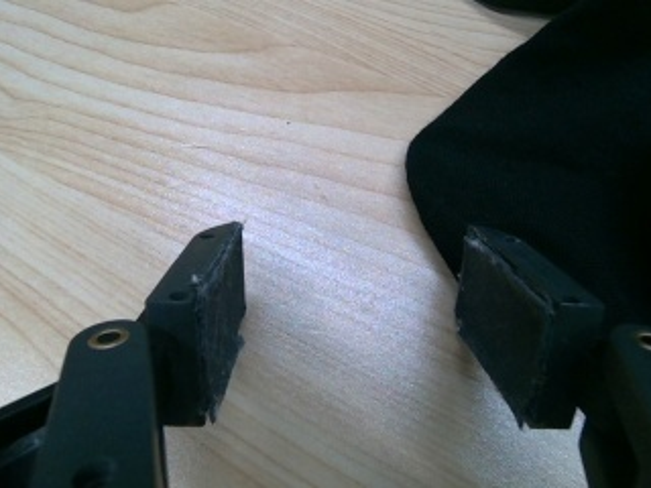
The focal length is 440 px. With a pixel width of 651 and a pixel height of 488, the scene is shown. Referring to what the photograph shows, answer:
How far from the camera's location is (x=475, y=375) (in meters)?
0.100

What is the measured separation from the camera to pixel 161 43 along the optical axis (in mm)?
155

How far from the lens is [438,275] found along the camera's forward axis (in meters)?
0.112

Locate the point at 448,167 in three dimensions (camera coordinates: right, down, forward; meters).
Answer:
(0.031, -0.019, 0.113)

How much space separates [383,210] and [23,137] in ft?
0.366

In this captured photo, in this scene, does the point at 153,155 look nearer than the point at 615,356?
No

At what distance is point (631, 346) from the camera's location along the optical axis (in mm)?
63

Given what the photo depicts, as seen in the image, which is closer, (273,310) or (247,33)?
(273,310)

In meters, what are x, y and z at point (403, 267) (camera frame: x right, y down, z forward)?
(0.020, 0.006, 0.113)

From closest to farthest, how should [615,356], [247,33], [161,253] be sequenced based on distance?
[615,356] → [161,253] → [247,33]

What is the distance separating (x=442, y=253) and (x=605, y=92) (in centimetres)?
6.3

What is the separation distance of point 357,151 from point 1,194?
0.102 m

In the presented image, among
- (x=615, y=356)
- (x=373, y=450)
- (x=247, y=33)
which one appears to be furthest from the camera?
(x=247, y=33)

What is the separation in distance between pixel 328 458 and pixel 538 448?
4.3cm

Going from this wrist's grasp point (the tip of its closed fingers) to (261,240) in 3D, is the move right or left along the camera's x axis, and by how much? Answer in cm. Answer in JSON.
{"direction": "left", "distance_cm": 2.3}

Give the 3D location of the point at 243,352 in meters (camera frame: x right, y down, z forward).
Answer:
(-0.019, 0.025, 0.102)

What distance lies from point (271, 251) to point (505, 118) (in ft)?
0.238

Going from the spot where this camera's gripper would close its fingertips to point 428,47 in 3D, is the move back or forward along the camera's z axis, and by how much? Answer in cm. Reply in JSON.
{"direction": "forward", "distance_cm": 4.4}

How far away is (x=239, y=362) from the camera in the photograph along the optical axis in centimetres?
10.1

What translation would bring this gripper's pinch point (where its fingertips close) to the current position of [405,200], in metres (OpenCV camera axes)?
(0.015, -0.018, 0.008)

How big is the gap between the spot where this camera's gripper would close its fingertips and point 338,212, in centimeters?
1.7

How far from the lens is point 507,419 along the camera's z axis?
0.095m

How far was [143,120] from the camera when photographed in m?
0.137

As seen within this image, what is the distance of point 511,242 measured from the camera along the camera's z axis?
0.086 m

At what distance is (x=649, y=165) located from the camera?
0.107 meters

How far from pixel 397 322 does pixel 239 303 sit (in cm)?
3.7

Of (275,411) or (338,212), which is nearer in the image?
(275,411)
